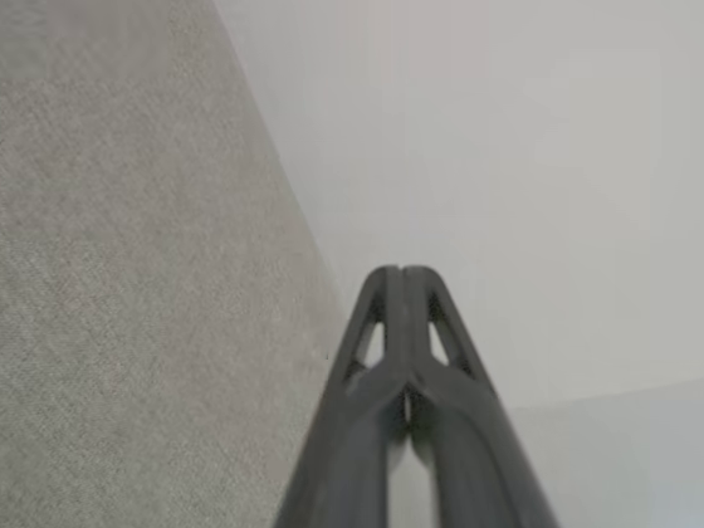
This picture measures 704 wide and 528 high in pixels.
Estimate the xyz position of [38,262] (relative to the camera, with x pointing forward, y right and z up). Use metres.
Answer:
(0.213, -0.103, 0.001)

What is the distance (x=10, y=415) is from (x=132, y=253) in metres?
0.079

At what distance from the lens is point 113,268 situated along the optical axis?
0.810 feet

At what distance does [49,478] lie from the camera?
208 millimetres

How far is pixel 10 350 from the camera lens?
0.200 metres

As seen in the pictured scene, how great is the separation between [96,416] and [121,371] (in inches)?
0.76

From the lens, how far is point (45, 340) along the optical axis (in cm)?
21.3

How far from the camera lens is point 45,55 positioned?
0.230 meters

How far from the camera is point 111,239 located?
24.8 centimetres

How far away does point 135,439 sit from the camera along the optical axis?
0.803 ft

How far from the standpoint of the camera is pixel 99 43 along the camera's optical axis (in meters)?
0.261

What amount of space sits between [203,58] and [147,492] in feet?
0.754

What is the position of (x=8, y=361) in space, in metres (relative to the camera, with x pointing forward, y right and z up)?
(0.199, -0.103, -0.029)

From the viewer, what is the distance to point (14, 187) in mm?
208

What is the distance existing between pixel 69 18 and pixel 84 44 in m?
0.011

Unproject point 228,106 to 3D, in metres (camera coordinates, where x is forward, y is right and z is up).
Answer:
(0.377, -0.075, 0.097)

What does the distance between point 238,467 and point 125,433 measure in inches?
3.19
